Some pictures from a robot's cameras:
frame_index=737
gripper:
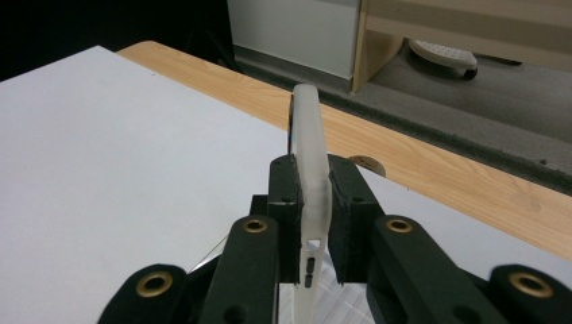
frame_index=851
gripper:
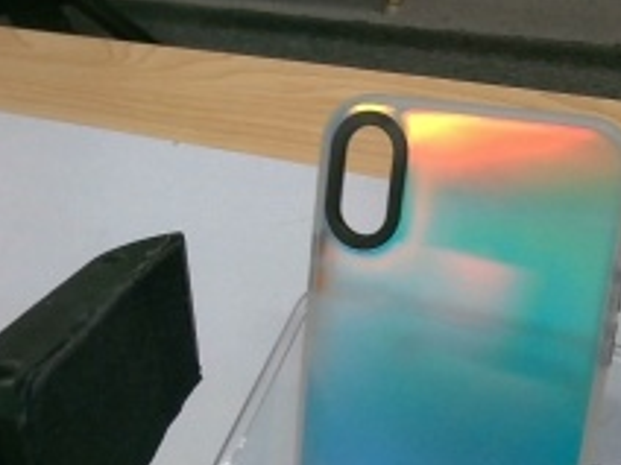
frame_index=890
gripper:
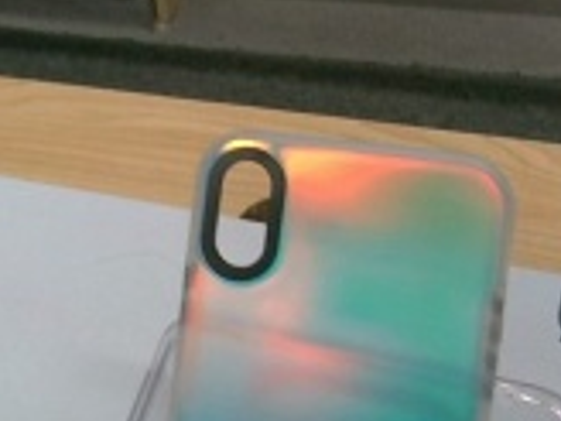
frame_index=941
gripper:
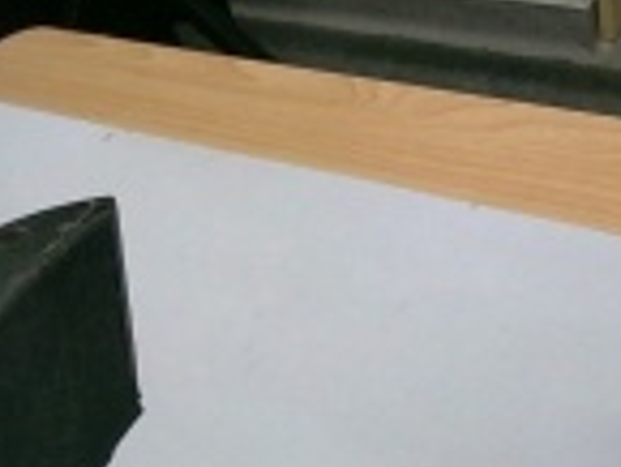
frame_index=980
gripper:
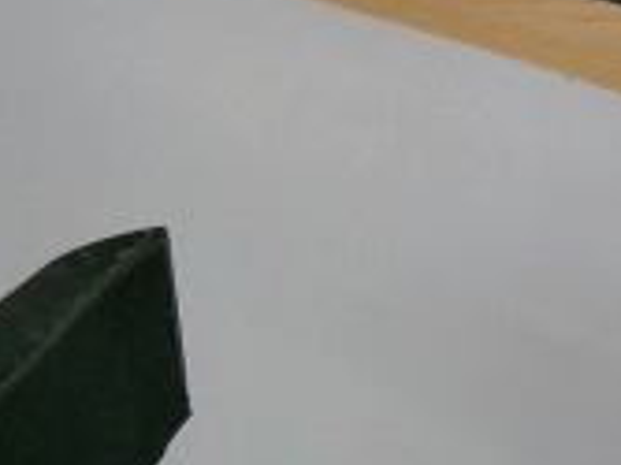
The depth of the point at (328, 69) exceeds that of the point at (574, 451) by 162 mm.
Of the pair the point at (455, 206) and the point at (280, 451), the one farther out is the point at (455, 206).
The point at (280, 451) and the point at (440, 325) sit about 71 mm from each other.
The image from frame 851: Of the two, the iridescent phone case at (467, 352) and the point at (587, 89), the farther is the point at (587, 89).
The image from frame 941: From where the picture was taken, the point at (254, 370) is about 351 mm away.
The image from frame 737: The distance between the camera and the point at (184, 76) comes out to 495 mm.
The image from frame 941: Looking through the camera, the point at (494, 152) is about 437 mm away.
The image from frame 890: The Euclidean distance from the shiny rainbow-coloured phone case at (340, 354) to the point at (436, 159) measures 50 mm.
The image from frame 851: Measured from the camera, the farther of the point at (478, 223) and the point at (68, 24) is the point at (68, 24).
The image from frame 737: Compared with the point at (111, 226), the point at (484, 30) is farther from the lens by 756 mm.
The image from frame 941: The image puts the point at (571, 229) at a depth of 356 mm.
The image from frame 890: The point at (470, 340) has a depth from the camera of 176 mm.
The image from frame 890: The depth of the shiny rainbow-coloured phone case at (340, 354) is 179 mm.
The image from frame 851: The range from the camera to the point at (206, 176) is 318 mm.
